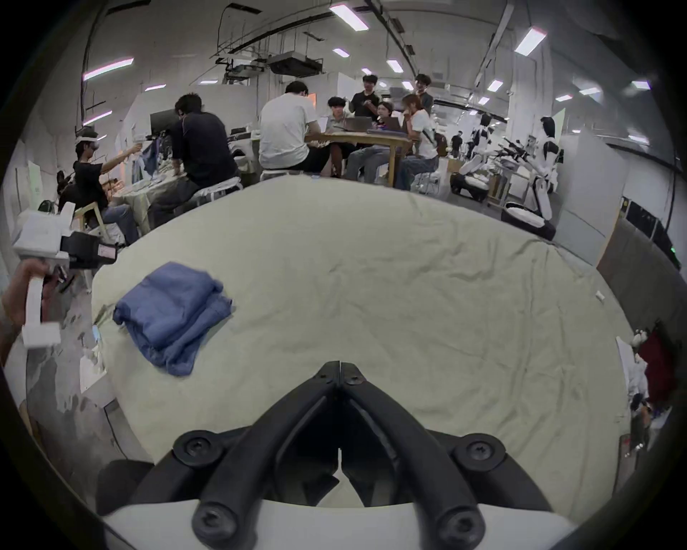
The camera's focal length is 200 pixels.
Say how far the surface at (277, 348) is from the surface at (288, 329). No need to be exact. In the real scene, the surface at (277, 348) and the surface at (288, 329) are separated by 3 centimeters, point to point.
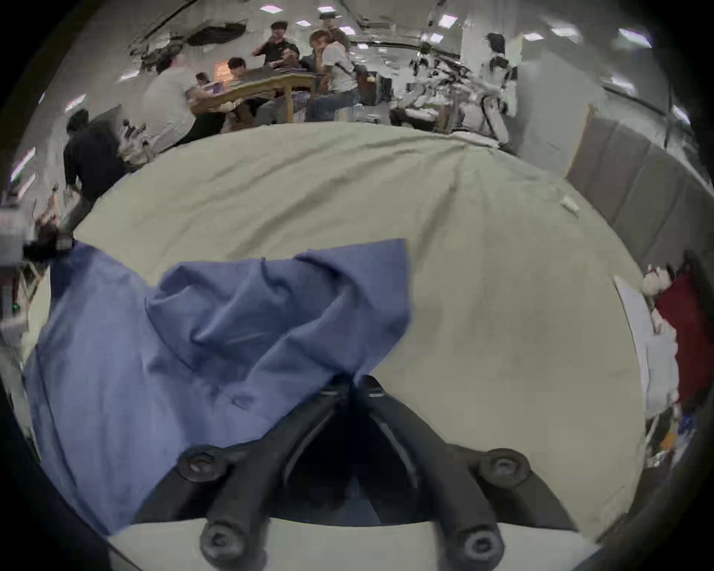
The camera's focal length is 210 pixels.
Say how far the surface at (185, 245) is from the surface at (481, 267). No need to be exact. In the real scene, the surface at (185, 245) and the surface at (481, 267) are separated by 29 centimeters, point to point.
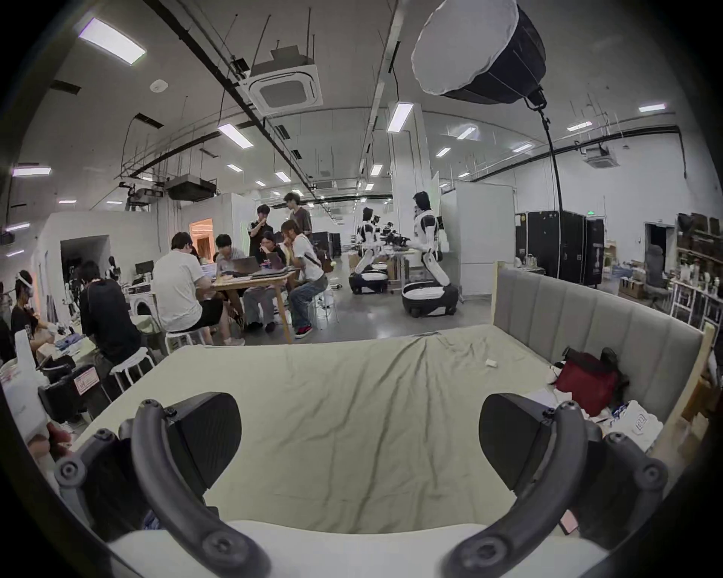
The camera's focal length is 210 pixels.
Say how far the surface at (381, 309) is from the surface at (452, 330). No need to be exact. In the real scene, the surface at (381, 309) and the surface at (452, 330) are separated by 195 centimeters, point to point.
